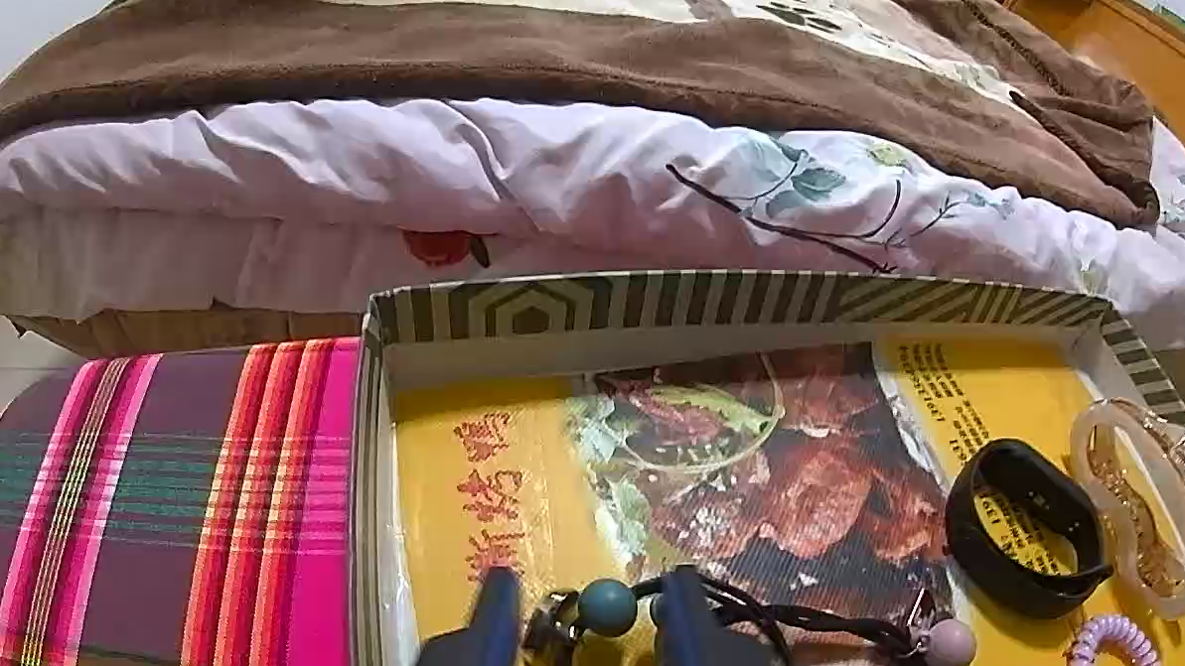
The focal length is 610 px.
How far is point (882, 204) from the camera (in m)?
0.409
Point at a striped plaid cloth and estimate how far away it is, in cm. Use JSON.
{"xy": [138, 524], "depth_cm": 13.9}
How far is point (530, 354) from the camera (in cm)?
18.0
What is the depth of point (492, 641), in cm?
9.6
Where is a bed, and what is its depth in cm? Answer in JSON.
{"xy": [555, 59], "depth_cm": 44.4}
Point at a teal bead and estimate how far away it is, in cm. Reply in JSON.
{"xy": [606, 604], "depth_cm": 12.8}
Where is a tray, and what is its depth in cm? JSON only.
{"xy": [703, 306], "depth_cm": 18.3}
